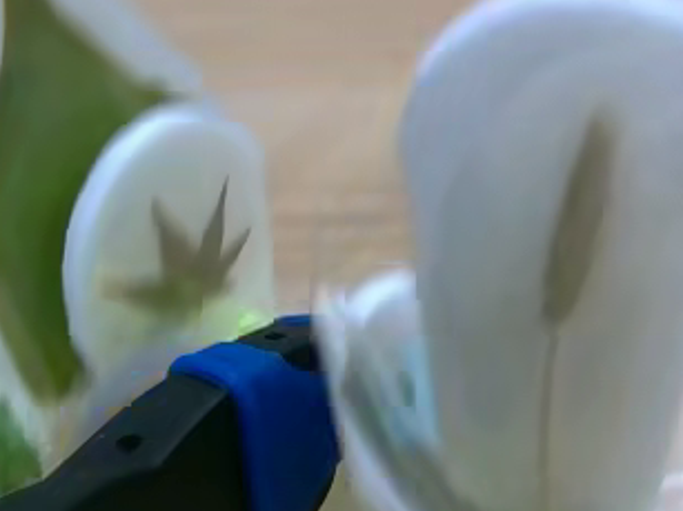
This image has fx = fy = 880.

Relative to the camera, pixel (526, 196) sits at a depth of 5 inches.
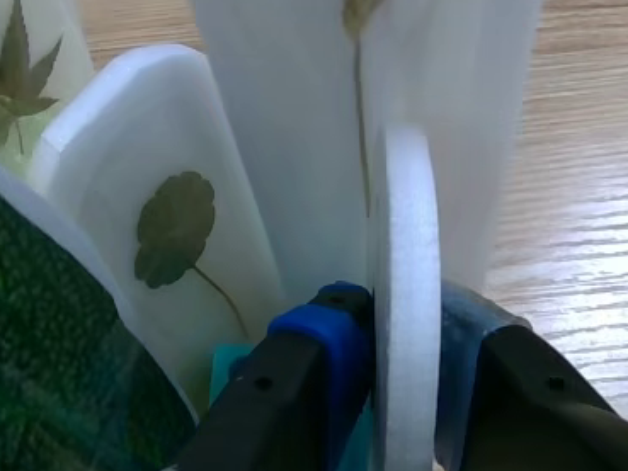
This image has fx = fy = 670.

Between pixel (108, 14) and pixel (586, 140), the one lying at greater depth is pixel (108, 14).
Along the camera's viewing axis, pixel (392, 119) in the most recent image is 4 inches out.
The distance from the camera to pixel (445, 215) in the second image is 5 inches.
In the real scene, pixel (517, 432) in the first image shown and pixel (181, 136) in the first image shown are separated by 4 inches, point to point.
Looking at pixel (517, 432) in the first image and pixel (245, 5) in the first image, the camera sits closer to pixel (517, 432) in the first image.
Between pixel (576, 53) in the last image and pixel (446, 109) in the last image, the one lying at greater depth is pixel (576, 53) in the last image.
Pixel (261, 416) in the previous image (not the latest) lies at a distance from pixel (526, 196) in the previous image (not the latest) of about 2 inches.
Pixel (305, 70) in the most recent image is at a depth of 4 inches.
